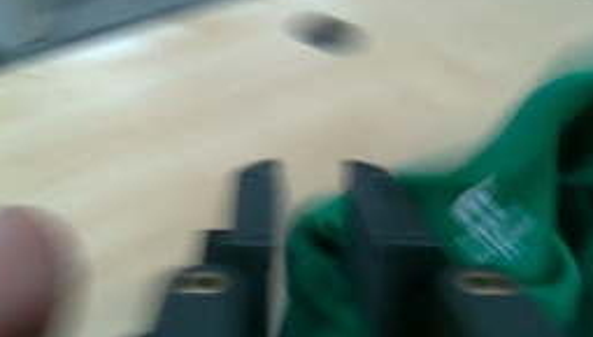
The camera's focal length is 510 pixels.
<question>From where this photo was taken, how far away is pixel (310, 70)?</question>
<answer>approximately 15.1 in</answer>
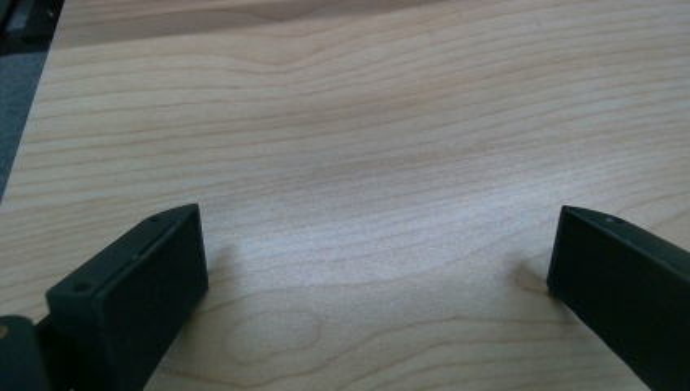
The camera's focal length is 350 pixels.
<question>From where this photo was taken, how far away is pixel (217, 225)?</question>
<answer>approximately 4.1 in</answer>
